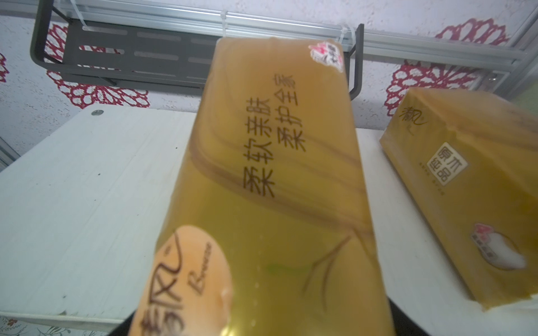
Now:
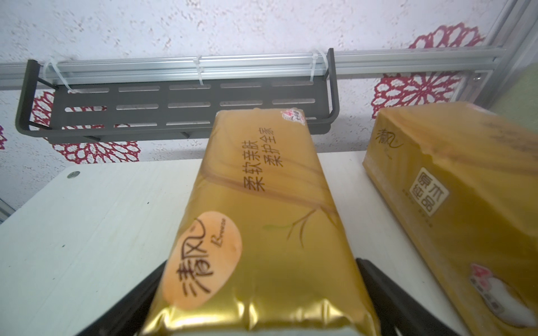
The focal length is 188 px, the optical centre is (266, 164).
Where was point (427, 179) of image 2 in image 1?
[447, 152]
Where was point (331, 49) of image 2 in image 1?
[362, 25]
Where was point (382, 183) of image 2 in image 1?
[398, 158]
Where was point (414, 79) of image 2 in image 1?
[433, 71]
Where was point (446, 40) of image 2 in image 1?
[473, 34]
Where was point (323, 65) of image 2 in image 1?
[349, 41]
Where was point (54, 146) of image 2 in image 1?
[59, 87]
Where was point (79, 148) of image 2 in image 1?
[86, 92]
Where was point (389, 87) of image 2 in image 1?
[407, 76]
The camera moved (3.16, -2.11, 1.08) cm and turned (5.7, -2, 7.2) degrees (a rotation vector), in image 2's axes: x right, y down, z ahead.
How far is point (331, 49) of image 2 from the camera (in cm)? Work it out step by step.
Match in image 1: (362, 25)
Lens distortion: small, but non-square pixels can throw off triangulation
Estimated depth: about 29.5 cm
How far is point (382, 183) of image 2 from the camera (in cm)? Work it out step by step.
Match in image 1: (398, 158)
Lens distortion: small
Without the rotation = (398, 158) rotated by (-5.7, 2, -7.2) degrees = (407, 159)
Parallax in x = 407 - 382 = 25 px
Pixels from centre = 407 - 266 = 141 px
Depth = (focal length * move right - pixels from centre * move ahead) / parallax = (188 * 3.16 - 141 * 1.08) / 25 = (594.08 - 152.28) / 25 = 441.8 / 25 = 17.7 cm
